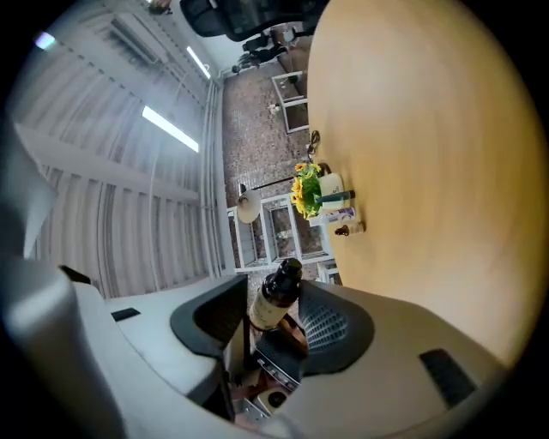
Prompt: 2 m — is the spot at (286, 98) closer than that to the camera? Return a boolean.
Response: False

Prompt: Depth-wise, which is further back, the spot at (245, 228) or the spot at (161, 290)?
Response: My answer is the spot at (245, 228).

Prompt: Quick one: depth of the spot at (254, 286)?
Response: 2.45 m.

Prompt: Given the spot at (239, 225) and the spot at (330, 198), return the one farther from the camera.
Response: The spot at (239, 225), by depth.

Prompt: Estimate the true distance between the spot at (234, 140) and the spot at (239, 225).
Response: About 2.32 m apart.

